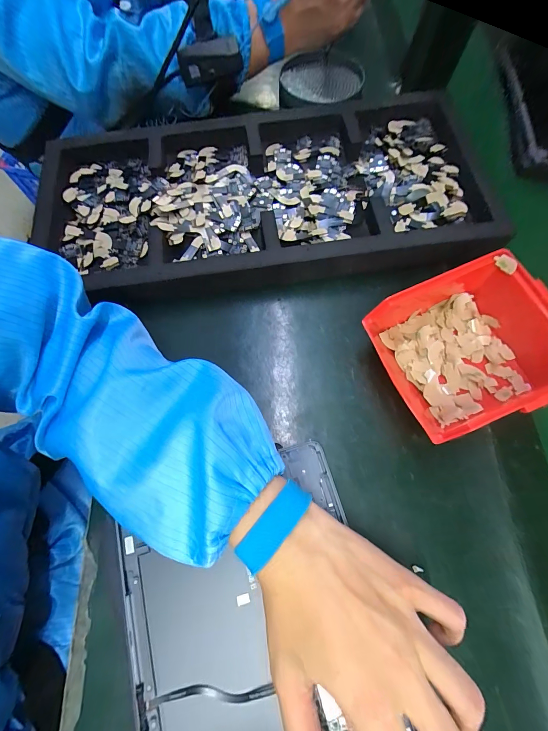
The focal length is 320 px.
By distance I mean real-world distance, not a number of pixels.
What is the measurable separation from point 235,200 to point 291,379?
214 millimetres

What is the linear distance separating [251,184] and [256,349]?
0.655 feet

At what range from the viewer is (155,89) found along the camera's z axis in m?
0.375

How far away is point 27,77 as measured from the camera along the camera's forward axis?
0.357m

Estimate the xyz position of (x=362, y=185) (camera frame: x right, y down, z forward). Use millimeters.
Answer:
(100, -202, 360)

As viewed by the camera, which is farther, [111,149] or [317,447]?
[111,149]

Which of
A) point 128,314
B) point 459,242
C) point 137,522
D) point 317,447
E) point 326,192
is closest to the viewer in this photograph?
point 137,522

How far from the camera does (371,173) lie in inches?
14.15

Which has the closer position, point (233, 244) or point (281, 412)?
point (281, 412)

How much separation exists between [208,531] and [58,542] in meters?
0.290

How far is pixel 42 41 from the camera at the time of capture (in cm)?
33.9

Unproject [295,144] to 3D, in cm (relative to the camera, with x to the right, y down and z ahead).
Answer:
(2.6, -26.4, 38.2)

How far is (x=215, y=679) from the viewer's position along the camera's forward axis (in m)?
0.214

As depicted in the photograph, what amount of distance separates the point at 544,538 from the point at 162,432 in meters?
0.307

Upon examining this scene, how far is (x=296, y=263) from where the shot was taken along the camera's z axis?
0.311m

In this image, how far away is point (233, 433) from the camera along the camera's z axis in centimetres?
20.4

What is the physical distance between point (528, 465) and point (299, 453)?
0.198 m

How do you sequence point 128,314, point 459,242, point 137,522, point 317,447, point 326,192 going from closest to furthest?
point 137,522, point 317,447, point 128,314, point 459,242, point 326,192

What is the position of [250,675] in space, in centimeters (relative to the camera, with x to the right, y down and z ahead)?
(-1.6, 20.8, 21.5)

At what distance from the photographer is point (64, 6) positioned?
347 millimetres

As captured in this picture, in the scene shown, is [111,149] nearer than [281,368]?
No

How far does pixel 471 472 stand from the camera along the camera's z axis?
10.51 inches

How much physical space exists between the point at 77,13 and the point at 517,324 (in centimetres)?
57.8
